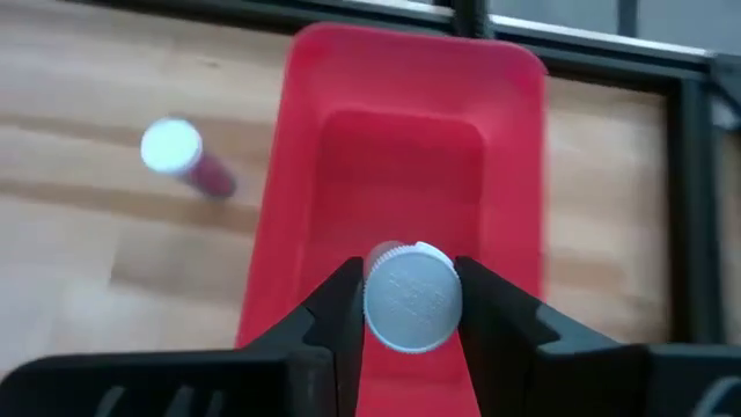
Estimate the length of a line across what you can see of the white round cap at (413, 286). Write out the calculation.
Actual size ≈ 2.6 cm
Endpoints: (413, 243), (413, 353)
Apparent size = 353 - 243 = 110 px
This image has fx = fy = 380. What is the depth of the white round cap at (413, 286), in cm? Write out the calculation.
Depth = focal length * actual size / apparent size = 380 * 2.6 / 110 = 9.0 cm
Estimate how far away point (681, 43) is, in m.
0.25
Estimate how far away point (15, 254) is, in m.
0.22
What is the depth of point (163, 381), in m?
0.04
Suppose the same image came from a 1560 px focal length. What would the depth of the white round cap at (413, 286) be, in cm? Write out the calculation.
Depth = focal length * actual size / apparent size = 1560 * 2.6 / 110 = 36.9 cm
